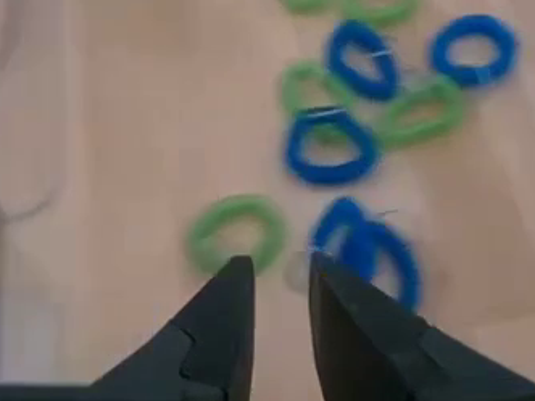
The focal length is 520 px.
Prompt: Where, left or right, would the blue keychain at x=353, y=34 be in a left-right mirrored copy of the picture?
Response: left

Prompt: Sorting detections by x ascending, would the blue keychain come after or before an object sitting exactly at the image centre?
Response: after

